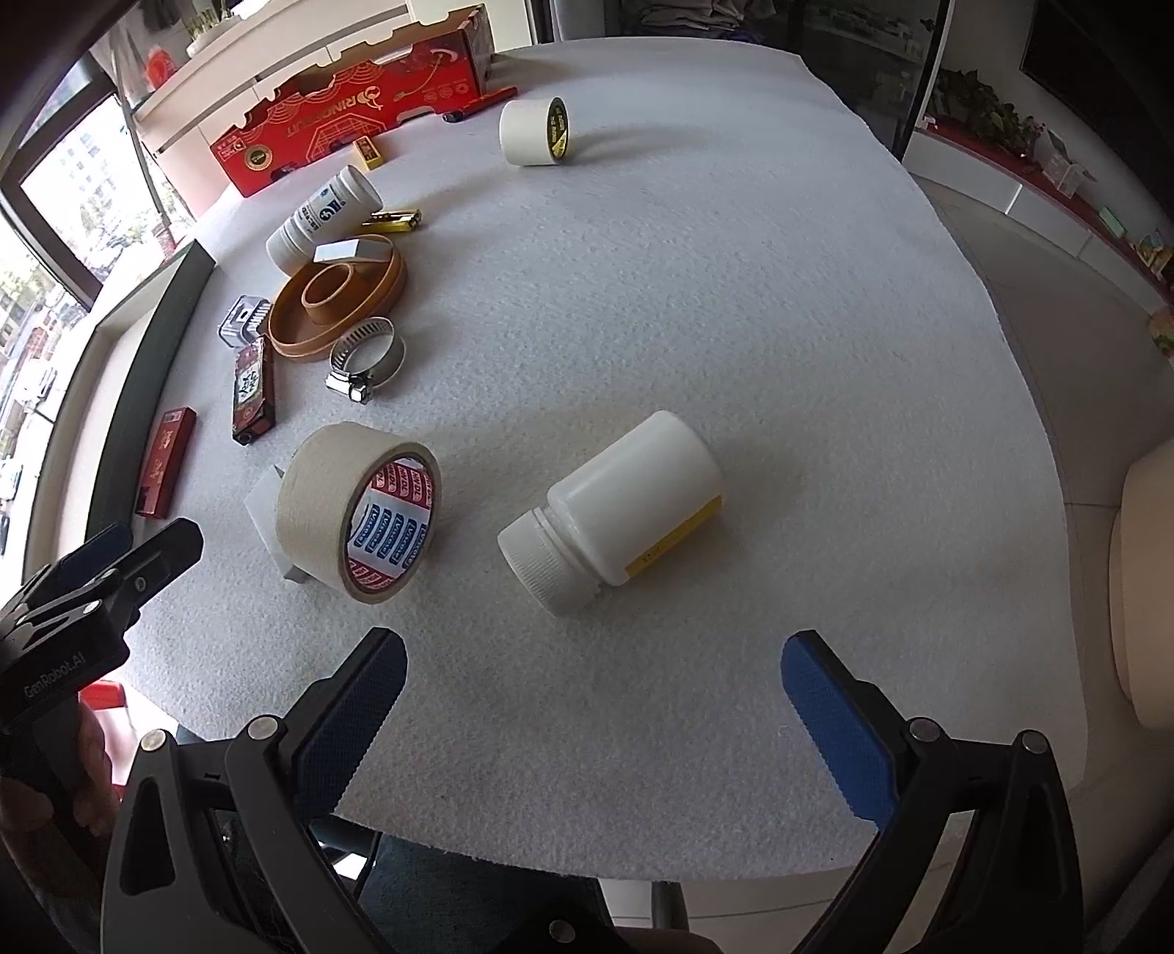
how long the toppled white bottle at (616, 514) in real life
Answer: 2.5 inches.
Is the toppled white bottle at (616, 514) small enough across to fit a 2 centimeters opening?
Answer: No.
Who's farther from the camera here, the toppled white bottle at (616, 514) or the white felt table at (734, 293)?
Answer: That would be the white felt table.
